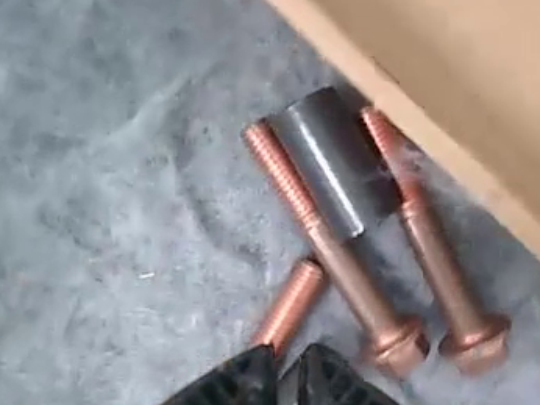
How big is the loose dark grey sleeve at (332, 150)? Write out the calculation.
Physical span ≈ 3.6 cm
Opposite edges: (301, 99), (377, 225)
Apparent span = √((377 - 301)² + (225 - 99)²) = 147 px
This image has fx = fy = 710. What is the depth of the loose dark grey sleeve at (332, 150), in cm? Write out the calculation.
Distance from the camera = focal length × physical span / apparent span = 710 × 3.6 / 147 = 17.4 cm
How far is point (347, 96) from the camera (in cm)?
18.6
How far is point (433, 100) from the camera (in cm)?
18.7
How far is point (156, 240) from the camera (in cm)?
19.4
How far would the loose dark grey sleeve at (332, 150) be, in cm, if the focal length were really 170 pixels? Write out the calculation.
Distance from the camera = focal length × physical span / apparent span = 170 × 3.6 / 147 = 4.2 cm
